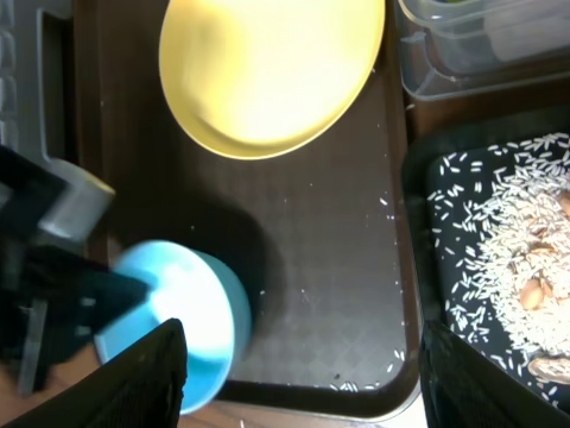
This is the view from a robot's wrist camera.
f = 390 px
what is distance of the spot at column 235, row 93 to the camera
Judging by eye, the spot at column 235, row 93 is 12.2 inches from the camera.

In this photo, does the spot at column 114, row 321 lie less than 20 inches from the point the shot was taken from? Answer yes or no.
yes

am i right that the spot at column 271, row 322 is further from camera than the spot at column 523, row 227
Answer yes or no.
yes

What's the camera depth reading for the spot at column 537, row 174?
The z-distance from the camera to the spot at column 537, row 174 is 8.7 inches.

Could you estimate how far the spot at column 316, row 299 is from the camera?
The scene depth at the spot at column 316, row 299 is 11.0 inches.

How far off is the spot at column 226, row 247 from whoever took this picture?
The spot at column 226, row 247 appears at a camera distance of 12.4 inches.

Please give distance of the spot at column 271, row 322 from the spot at column 235, row 93.
The vector from the spot at column 271, row 322 to the spot at column 235, row 93 has a length of 7.2 inches.

